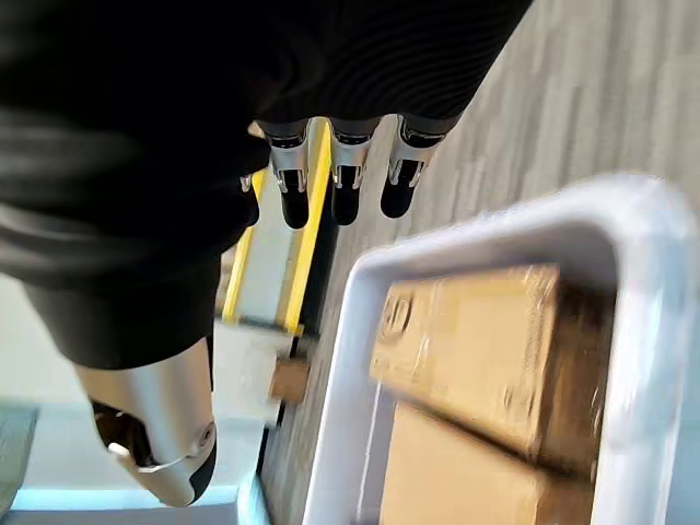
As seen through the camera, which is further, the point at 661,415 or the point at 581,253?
the point at 581,253

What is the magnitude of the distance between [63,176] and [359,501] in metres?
0.360

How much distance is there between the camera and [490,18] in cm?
6.4

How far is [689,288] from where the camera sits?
12.2 centimetres

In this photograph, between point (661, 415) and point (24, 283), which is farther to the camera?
point (661, 415)

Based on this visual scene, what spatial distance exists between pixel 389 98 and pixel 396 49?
0.015 metres

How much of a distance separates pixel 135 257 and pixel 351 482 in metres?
0.336

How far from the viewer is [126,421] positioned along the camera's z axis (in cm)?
7.3

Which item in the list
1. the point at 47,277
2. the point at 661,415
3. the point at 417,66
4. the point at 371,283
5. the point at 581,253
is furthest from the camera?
the point at 371,283

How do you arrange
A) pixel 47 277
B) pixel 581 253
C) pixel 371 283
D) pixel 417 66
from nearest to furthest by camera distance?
pixel 47 277 < pixel 417 66 < pixel 581 253 < pixel 371 283

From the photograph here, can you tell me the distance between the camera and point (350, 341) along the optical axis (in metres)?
0.321

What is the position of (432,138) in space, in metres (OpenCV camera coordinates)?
(0.036, -0.051, 0.123)

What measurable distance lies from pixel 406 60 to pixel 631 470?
0.144m

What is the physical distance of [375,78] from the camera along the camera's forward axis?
73 mm

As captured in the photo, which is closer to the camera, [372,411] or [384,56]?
[384,56]

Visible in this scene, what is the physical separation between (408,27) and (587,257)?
14.6 centimetres

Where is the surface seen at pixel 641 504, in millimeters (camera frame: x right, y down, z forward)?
(101, 73, 111)

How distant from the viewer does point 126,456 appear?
3.05 inches

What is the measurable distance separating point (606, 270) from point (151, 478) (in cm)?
19.3

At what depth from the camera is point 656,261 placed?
0.404 feet

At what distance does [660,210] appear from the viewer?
5.05 inches

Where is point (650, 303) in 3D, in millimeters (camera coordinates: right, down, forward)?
(113, 8, 122)

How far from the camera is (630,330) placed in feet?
0.406
